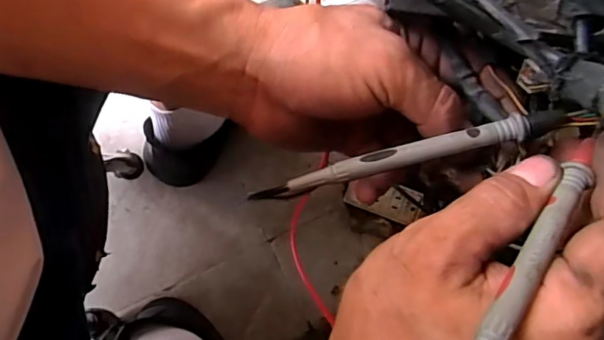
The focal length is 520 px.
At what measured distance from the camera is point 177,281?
2.187 feet

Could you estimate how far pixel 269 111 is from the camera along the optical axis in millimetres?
261

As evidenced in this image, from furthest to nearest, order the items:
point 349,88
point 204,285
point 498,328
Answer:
point 204,285 > point 349,88 > point 498,328

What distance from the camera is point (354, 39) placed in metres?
0.235

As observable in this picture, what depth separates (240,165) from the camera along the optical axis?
685 mm

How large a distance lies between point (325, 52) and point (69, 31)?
125mm

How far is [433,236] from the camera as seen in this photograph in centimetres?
19.9

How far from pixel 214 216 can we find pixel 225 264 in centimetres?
6.2

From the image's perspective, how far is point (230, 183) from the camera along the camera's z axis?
682 mm

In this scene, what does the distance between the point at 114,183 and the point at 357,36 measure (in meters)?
0.521

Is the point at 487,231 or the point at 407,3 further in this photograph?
the point at 407,3

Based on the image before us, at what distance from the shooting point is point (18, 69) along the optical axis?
0.883 ft

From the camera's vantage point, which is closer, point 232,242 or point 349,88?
point 349,88

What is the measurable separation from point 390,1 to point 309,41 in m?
0.042

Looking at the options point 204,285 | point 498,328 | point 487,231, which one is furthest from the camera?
point 204,285

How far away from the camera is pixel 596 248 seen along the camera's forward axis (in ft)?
0.611

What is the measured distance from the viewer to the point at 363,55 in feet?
0.763

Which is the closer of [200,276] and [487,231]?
[487,231]

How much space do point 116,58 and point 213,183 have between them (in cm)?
43.5

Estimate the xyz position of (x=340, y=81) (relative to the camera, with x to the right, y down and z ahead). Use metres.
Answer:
(0.017, -0.039, 0.231)

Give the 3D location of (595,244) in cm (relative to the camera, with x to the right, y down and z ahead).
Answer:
(10.5, 2.7, 18.7)

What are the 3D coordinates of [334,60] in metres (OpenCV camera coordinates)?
(0.014, -0.049, 0.233)

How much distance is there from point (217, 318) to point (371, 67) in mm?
510
